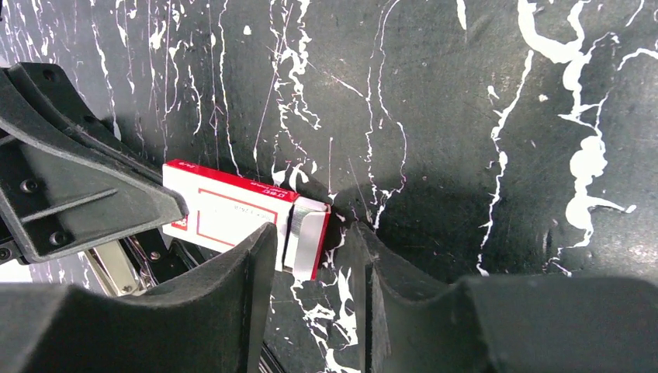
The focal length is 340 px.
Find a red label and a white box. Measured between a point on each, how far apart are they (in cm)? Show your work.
Red label: pixel (257, 186), depth ≈ 16.1 cm
White box: pixel (233, 202), depth ≈ 16.1 cm
Offset across the image ≈ 1.3 cm
Depth offset = 16.1 − 16.1 = 0.0 cm
Distance = √(offset across the image² + depth offset²) = √(1.3² + 0.0²) = 1.3 cm
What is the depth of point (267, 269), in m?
0.124
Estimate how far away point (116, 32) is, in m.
0.234
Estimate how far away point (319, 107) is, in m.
0.151
